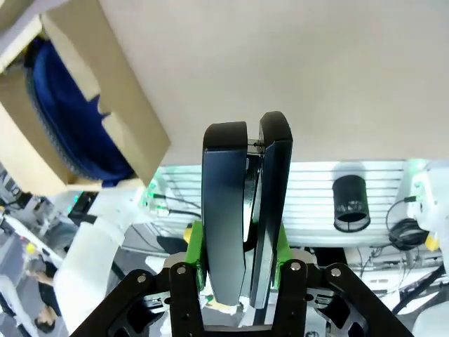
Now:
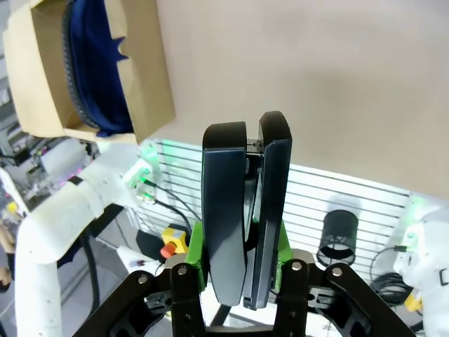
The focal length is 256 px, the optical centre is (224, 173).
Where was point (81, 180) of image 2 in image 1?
[95, 217]
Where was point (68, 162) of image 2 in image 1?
hidden
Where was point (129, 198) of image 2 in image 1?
[144, 216]
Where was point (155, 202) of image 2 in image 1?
[169, 212]
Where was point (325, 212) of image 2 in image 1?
[332, 180]
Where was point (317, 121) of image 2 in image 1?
[310, 120]
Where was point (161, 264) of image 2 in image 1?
hidden
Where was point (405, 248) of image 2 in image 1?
[414, 198]
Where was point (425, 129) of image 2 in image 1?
[416, 105]
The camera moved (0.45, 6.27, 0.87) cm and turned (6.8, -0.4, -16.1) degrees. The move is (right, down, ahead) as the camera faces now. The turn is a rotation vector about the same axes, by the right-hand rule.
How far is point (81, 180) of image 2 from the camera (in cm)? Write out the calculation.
Same point in image 1: (95, 217)
Lens distortion: too large to triangulate
Estimated depth ≈ 53.8 cm
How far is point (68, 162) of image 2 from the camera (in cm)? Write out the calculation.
Same point in image 1: hidden, so can't triangulate
Estimated depth ≈ 207.6 cm
